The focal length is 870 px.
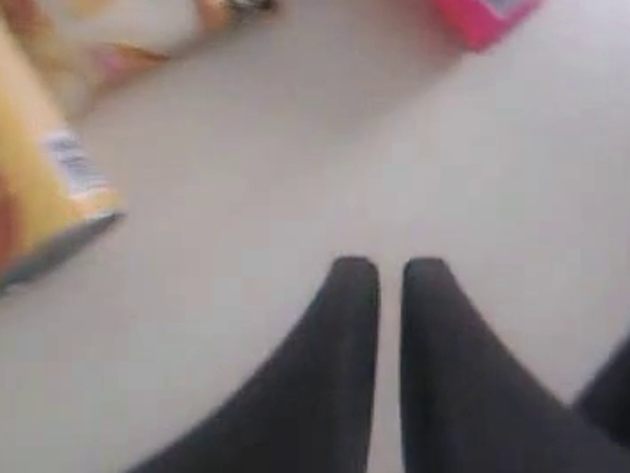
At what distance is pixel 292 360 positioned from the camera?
0.091 metres

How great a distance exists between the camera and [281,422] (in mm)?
78

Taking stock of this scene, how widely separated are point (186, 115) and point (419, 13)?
6.72 inches

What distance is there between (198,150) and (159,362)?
11.4 centimetres

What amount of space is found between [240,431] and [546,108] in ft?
1.690

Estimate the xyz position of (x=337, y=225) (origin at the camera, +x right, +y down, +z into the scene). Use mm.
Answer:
(13, -6, 493)

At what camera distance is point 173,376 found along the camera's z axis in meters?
0.447

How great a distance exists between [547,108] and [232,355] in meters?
0.261

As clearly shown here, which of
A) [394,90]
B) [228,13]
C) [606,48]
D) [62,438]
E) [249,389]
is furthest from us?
[606,48]

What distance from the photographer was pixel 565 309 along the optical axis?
51.7cm

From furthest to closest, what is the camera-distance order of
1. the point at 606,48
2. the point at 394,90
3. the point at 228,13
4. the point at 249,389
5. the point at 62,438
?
1. the point at 606,48
2. the point at 394,90
3. the point at 228,13
4. the point at 62,438
5. the point at 249,389

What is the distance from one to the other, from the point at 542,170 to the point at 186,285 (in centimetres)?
23.4

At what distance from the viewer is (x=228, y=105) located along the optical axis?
49.7 cm

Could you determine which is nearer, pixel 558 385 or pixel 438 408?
pixel 438 408

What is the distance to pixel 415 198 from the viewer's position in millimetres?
512

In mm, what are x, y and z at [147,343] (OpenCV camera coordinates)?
(-81, 51, 447)

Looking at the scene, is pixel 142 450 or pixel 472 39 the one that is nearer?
pixel 142 450

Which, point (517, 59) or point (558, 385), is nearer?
point (558, 385)

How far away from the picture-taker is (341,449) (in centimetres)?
7.4

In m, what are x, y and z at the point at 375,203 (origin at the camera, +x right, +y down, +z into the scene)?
(0.034, -0.019, 0.503)

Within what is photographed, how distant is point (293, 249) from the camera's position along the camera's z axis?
1.580 feet

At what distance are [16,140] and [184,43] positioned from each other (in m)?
0.121

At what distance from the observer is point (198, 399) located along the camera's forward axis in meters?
0.447
